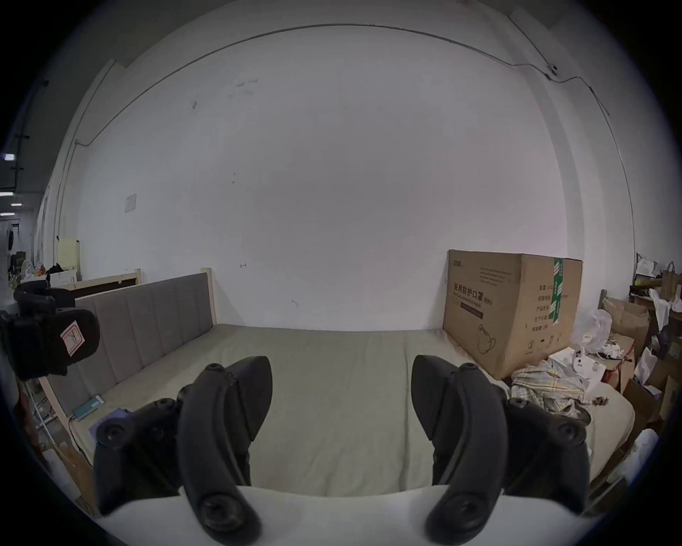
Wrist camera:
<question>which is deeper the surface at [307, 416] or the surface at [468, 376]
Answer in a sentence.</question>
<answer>The surface at [307, 416] lies farther out.</answer>
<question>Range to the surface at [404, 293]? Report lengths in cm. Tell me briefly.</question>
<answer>114.7 cm.</answer>
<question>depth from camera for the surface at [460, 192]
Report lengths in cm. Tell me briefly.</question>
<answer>Close to 104.8 cm.</answer>
